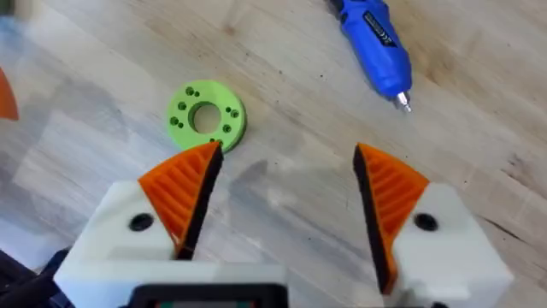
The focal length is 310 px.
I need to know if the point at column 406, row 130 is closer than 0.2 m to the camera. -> nope
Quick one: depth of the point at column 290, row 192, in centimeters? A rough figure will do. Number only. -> 37
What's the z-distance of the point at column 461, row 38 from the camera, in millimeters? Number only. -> 387
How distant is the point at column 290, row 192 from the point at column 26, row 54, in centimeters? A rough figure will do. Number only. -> 36
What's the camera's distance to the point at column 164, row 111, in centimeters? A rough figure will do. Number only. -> 38
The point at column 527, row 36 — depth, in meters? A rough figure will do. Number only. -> 0.39
